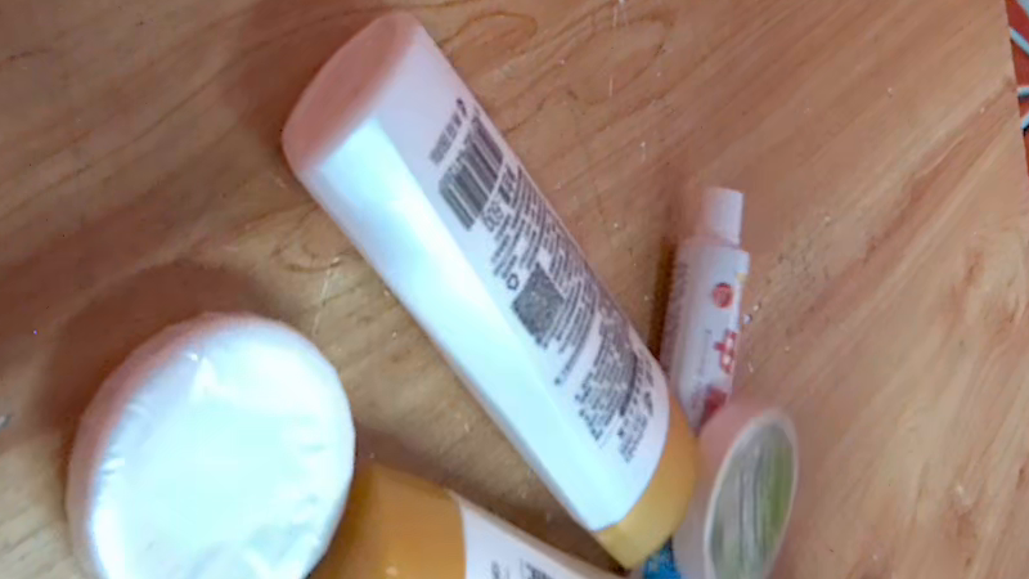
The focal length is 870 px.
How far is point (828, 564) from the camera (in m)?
0.29
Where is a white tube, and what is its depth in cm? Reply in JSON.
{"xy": [396, 148], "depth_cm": 13.9}
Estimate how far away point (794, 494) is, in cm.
25.3
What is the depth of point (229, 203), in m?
0.15
